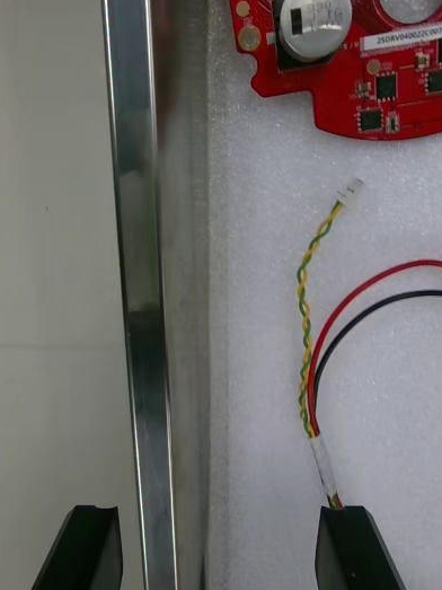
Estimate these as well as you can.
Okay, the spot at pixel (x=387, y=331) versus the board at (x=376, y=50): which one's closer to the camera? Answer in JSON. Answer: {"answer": "board at (x=376, y=50)"}
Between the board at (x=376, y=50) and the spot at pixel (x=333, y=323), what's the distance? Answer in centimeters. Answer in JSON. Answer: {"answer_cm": 7.7}
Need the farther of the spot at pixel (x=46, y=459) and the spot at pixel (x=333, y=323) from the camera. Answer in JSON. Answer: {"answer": "spot at pixel (x=46, y=459)"}
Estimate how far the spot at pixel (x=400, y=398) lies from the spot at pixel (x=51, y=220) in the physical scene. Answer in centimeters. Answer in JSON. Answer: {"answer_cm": 13.0}
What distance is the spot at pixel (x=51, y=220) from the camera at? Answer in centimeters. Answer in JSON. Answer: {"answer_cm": 14.9}
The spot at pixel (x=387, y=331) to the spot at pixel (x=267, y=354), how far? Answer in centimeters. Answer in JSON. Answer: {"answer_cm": 3.9}
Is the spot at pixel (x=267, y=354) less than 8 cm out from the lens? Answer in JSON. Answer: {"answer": false}
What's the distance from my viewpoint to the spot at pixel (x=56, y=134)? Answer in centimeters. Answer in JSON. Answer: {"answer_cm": 14.1}
